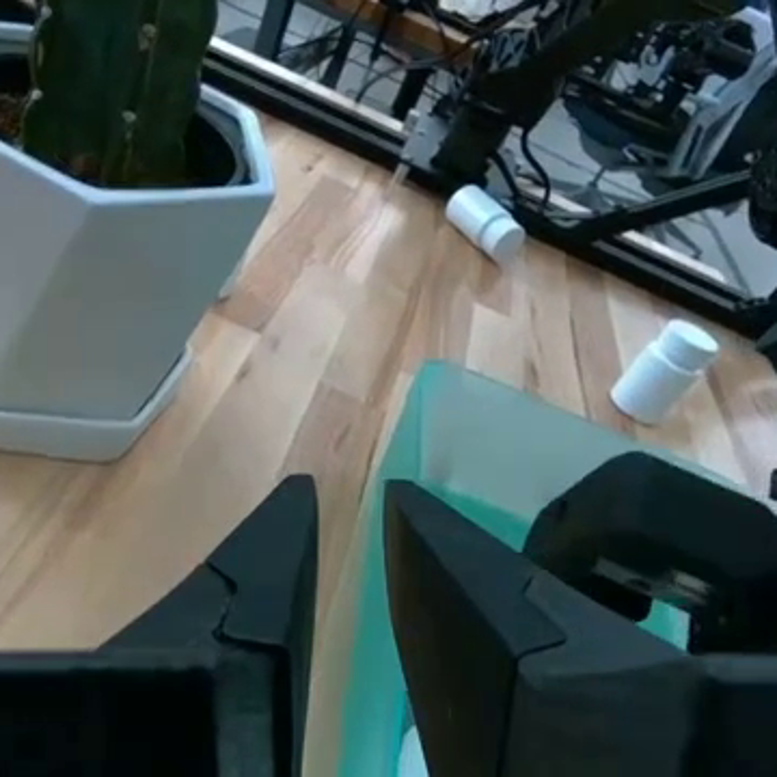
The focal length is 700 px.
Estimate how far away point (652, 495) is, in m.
0.159
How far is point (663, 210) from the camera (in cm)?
71.3
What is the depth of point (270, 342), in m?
0.427
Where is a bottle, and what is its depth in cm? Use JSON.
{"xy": [665, 370], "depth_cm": 47.7}
